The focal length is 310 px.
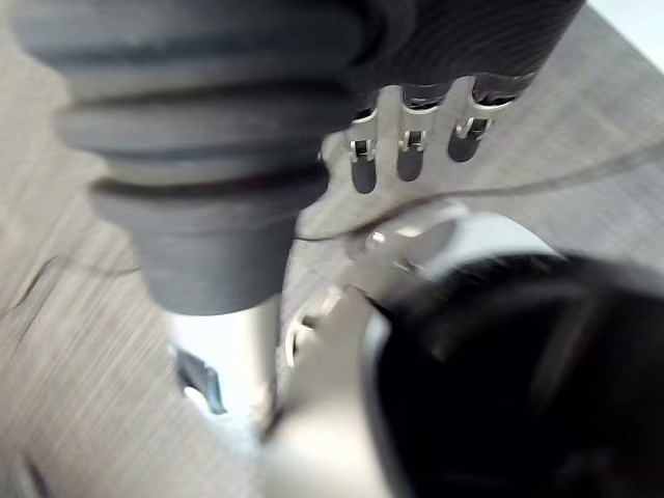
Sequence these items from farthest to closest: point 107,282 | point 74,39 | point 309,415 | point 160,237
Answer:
1. point 107,282
2. point 309,415
3. point 160,237
4. point 74,39

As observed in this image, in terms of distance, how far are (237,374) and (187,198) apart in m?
0.05

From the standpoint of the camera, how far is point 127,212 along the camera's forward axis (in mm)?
65

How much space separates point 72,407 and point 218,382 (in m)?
1.01

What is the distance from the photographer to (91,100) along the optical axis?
0.05 metres

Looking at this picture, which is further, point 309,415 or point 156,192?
point 309,415

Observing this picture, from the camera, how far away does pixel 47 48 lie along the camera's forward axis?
1.82 inches

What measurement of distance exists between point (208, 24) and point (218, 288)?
52 mm

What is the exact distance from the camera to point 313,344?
0.563ft

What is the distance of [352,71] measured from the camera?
6.6 cm

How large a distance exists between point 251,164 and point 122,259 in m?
0.83

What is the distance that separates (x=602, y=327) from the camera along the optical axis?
0.18m

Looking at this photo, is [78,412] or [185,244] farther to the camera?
[78,412]

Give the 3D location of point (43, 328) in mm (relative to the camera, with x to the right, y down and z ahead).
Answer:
(-705, 168, 790)

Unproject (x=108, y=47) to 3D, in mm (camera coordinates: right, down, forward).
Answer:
(-33, -33, 48)

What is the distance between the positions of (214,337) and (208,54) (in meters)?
0.06

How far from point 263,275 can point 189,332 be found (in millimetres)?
26

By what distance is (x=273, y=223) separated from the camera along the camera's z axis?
0.240 feet

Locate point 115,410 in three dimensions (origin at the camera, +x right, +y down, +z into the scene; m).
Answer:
(-0.527, 0.378, 0.801)

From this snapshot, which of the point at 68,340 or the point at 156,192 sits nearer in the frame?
the point at 156,192

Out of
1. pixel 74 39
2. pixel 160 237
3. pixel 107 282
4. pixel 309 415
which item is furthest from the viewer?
pixel 107 282

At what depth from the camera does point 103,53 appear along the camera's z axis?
0.05 metres

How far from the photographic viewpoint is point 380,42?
0.246ft
